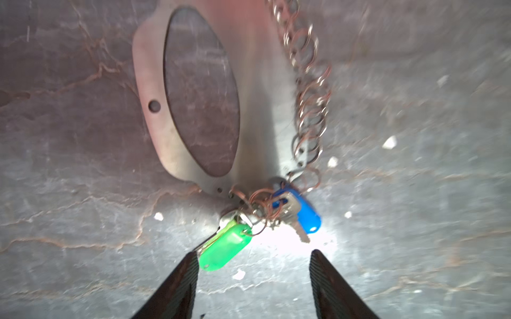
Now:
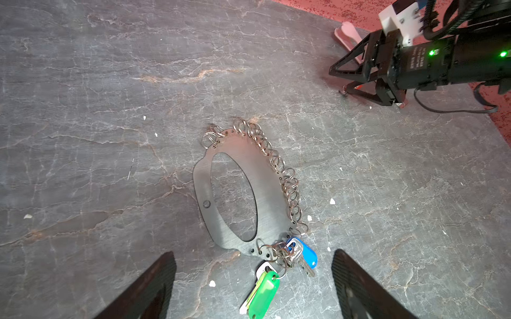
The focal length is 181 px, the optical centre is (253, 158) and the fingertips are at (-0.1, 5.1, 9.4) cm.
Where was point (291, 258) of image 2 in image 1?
[276, 218]
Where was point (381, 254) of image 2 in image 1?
[439, 241]
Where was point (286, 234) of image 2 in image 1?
[281, 179]
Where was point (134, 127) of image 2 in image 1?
out of view
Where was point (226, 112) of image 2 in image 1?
out of view
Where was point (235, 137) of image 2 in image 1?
out of view
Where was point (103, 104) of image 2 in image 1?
out of view
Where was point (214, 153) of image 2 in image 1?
[175, 7]
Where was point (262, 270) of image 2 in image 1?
[230, 218]
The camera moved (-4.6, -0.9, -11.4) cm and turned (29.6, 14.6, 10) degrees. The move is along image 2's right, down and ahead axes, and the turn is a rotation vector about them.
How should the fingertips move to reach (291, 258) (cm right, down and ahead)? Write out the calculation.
Same point in image 1: (276, 218)
Lens distortion: small
With the camera's turn undone = (276, 218) rotated by (-29.6, -14.6, -10) degrees = (253, 353)
Shift in y = 353 - 258 = 95 px
Pixels from centre = 353 - 158 = 195 px
Depth = (focal length * move down - pixels from centre * move ahead) / shift = (181 * (-0.9) - 195 * (-11.4)) / 95 = (-162.9 - (-2223)) / 95 = 2060.1 / 95 = 21.7 cm
Right of the camera ~ 4.6 cm
Down from the camera ~ 11.3 cm
From the fingertips = (right, down, depth) - fingertips = (4.6, 11.3, 21.7) - (-0.1, 5.1, 9.4) = (4.7, 6.2, 12.3) cm
Would the fingertips close on that exact spot? no
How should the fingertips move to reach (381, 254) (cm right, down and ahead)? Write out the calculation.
Same point in image 1: (439, 241)
Lens distortion: small
With the camera's turn undone = (439, 241) rotated by (-29.6, -14.6, -10) degrees = (428, 315)
Shift in y = 315 - 254 = 61 px
Pixels from centre = 315 - 158 = 157 px
Depth = (focal length * move down - pixels from centre * move ahead) / shift = (181 * (-0.9) - 157 * (-11.4)) / 61 = (-162.9 - (-1789.8)) / 61 = 1626.9 / 61 = 26.7 cm
Right of the camera ~ 19.0 cm
Down from the camera ~ 13.4 cm
From the fingertips = (right, down, depth) - fingertips = (19.0, 13.4, 26.7) - (-0.1, 5.1, 9.4) = (19.1, 8.3, 17.3) cm
Would the fingertips close on that exact spot? no
